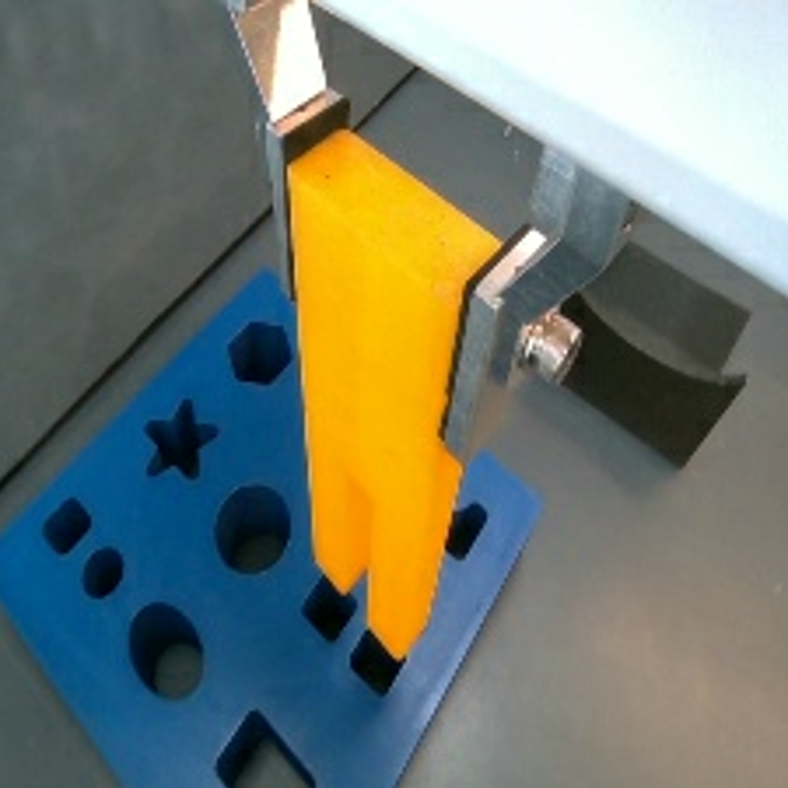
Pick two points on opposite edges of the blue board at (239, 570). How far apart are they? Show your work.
Real span ≈ 22.7 cm
Edge pixels: (99, 435), (417, 741)
Span in pixels = sqrt((417 - 99)^2 + (741 - 435)^2) = 441 px
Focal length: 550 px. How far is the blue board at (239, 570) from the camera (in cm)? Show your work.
Depth = focal length * real span / span in pixels = 550 * 22.7 / 441 = 28.3 cm
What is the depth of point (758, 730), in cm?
31.5
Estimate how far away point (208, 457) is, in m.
0.328
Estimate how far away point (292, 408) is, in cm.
34.4
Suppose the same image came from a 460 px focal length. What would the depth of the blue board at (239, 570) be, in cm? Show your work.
Depth = focal length * real span / span in pixels = 460 * 22.7 / 441 = 23.7 cm
